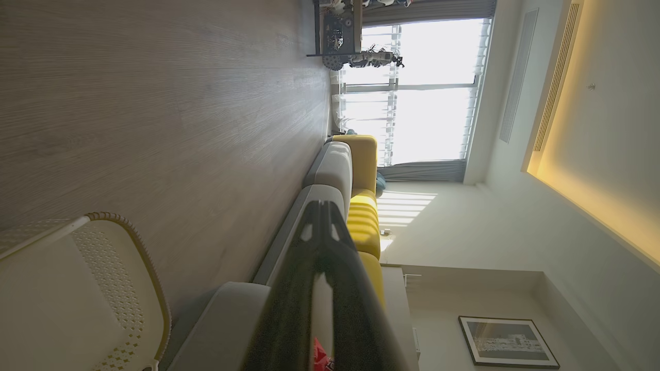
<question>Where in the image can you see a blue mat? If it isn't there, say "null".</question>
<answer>null</answer>
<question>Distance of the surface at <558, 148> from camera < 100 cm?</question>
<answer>No.</answer>
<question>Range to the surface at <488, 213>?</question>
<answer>425 cm.</answer>
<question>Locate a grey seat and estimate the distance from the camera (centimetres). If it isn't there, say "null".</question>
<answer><227, 319>, 60 cm</answer>
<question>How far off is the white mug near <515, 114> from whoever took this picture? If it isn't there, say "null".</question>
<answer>null</answer>
